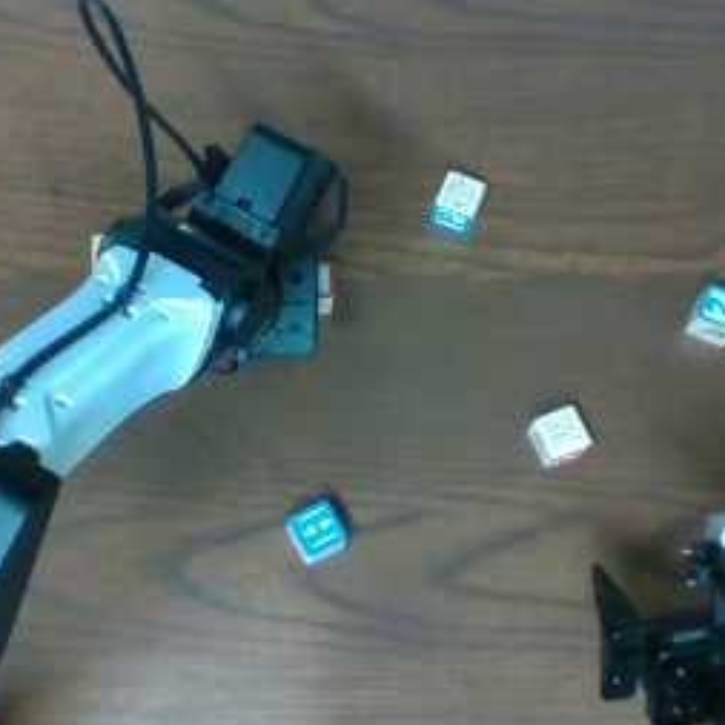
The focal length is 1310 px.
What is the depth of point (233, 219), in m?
0.713
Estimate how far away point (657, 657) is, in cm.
71.6
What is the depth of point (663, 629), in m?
0.725
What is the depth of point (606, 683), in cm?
75.0
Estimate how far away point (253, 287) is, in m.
0.670
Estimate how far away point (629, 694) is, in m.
0.769
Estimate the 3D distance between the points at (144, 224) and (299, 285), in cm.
19.2
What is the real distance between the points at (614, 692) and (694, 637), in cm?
7.1
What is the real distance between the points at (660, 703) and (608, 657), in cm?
3.8
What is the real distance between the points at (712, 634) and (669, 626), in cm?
2.3
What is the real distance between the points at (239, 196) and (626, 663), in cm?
34.2
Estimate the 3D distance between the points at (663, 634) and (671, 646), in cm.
0.8
